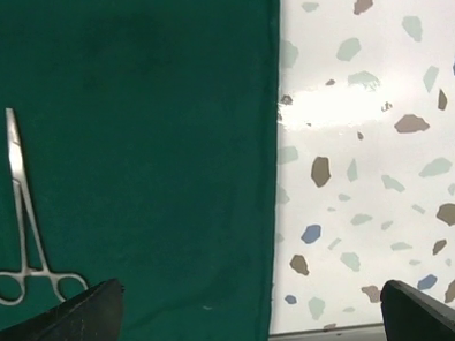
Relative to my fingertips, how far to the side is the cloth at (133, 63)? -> 66 millimetres to the left, approximately.
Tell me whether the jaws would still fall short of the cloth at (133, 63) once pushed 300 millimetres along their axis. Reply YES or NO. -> NO.
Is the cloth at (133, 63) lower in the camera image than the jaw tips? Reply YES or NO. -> NO.
